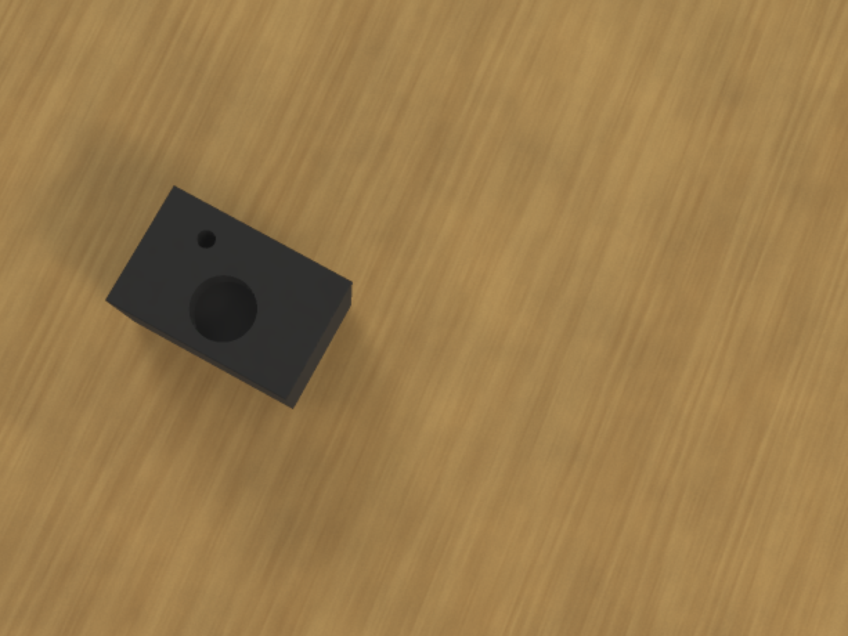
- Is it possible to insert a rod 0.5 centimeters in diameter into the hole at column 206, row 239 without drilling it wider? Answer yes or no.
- Yes.
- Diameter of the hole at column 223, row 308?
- 2.6 centimeters.
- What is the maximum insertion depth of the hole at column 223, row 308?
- 1.3 centimeters.
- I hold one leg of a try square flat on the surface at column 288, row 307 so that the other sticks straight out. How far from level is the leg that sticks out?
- 90°.
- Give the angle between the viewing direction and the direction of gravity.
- 10°.
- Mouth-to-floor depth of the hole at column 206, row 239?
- 1.4 centimeters.
